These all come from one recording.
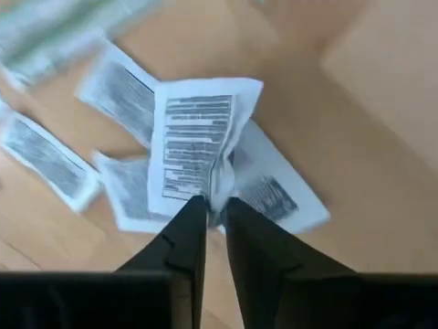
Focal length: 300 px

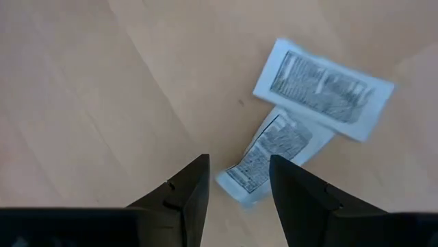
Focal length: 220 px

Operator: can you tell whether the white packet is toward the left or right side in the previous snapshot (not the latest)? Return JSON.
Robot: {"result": "left"}
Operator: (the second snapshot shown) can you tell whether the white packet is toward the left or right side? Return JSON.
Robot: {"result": "right"}
